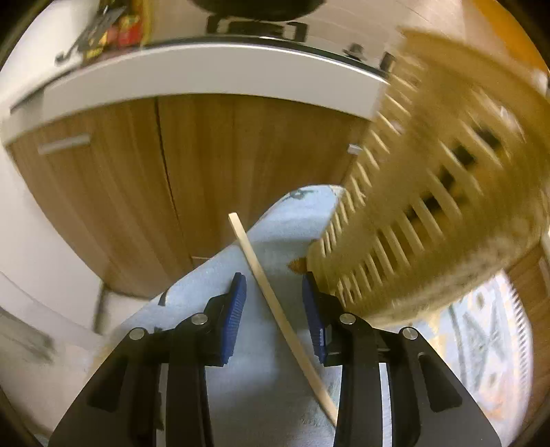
Q: Estimate, in the real 3D scene, the distance from the spot at pixel (213, 238) to the wooden chopstick at (272, 303).
A: It's about 28.1 centimeters.
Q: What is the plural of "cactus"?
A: Cacti or cactuses
Q: Please compute the straight-line distance between the spot at pixel (275, 240) and the spot at pixel (305, 229).
A: Straight line: 2.6 centimeters.
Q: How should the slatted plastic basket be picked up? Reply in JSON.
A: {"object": "slatted plastic basket", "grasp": "pinch the rim or a side wall", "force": "gentle to moderate", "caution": "keep it level in case there is something inside"}
Q: what depth is the spot at pixel (275, 240) at
A: Somewhere near 14.9 centimeters.
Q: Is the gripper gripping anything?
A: Not visibly; its fingers are open
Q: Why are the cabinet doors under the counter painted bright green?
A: They aren't green; the cabinet doors are brown with a wood-like look.
